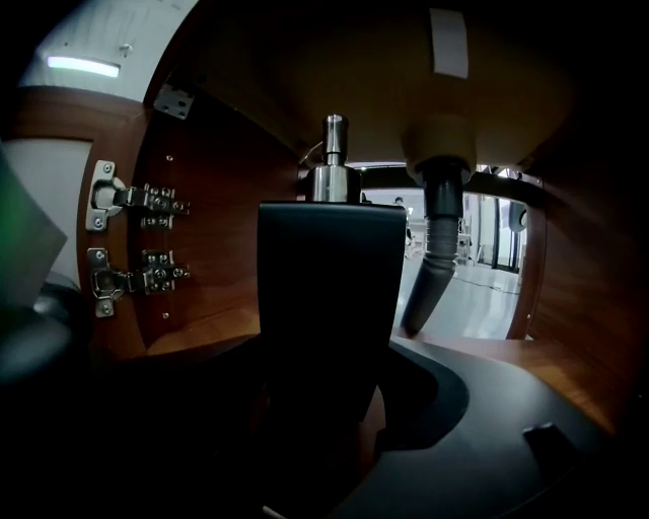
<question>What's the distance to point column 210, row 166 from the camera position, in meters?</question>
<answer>0.163 meters.</answer>
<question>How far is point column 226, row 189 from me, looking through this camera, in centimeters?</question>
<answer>19.3 centimeters.</answer>
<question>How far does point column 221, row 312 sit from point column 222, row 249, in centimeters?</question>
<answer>9.5 centimeters.</answer>
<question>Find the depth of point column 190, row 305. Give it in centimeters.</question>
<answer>16.0 centimeters.</answer>
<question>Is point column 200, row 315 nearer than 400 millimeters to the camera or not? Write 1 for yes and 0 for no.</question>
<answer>1</answer>
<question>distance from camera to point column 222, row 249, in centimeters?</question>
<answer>20.1 centimeters.</answer>
